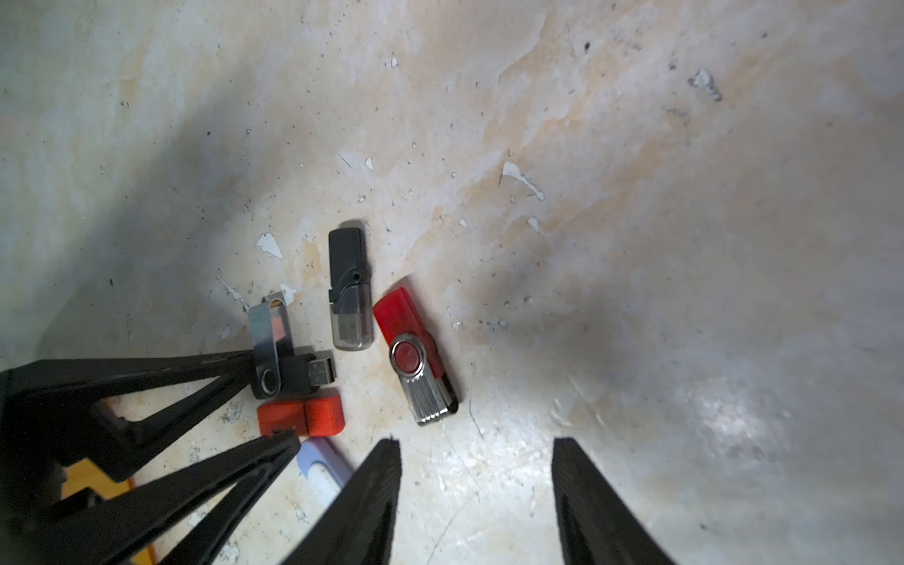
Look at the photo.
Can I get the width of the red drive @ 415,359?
Looks like 0.8 inches.
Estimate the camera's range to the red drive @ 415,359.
It's 5.2 inches away.
